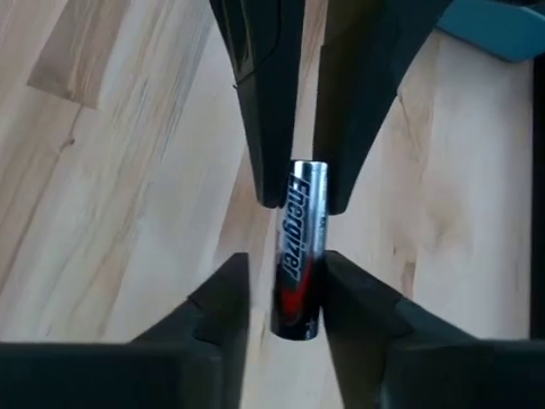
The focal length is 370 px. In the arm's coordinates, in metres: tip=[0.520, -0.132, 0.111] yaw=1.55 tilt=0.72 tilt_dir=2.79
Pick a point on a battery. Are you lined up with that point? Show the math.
Battery: at (303, 211)
Where the gripper would land if it went straight down: (280, 269)
Gap right in the image: about 0.000 m
Gap up in the image: about 0.012 m
Image right, in the arm's axes = (cos(yaw), sin(yaw)) = (cos(1.55), sin(1.55)) = (0.021, 1.000)
Image up, in the arm's axes = (-sin(yaw), cos(yaw)) = (-1.000, 0.021)
Move = gap right * image right + gap up * image up = 0.000 * (0.021, 1.000) + 0.012 * (-1.000, 0.021) = (-0.012, 0.000) m
New position = tip + move = (0.520, -0.132) + (-0.012, 0.000) = (0.508, -0.132) m
Length of the move = sqrt((-0.012)^2 + 0.000^2) = 0.012 m
Lined up (within 0.02 m)? 0.012 < 0.02, so yes
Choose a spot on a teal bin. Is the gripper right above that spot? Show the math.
Teal bin: at (513, 32)
Where the gripper would land if it went straight down: (280, 269)
Gap right in the image: about 0.214 m
Gap up in the image: about 0.193 m
Image right, in the arm's axes = (cos(yaw), sin(yaw)) = (cos(1.55), sin(1.55)) = (0.021, 1.000)
Image up, in the arm's axes = (-sin(yaw), cos(yaw)) = (-1.000, 0.021)
Move = gap right * image right + gap up * image up = 0.214 * (0.021, 1.000) + 0.193 * (-1.000, 0.021) = (-0.189, 0.218) m
New position = tip + move = (0.520, -0.132) + (-0.189, 0.218) = (0.331, 0.086) m
Length of the move = sqrt((-0.189)^2 + 0.218^2) = 0.289 m
Lined up (within 0.02 m)? 0.289 >= 0.02, so no
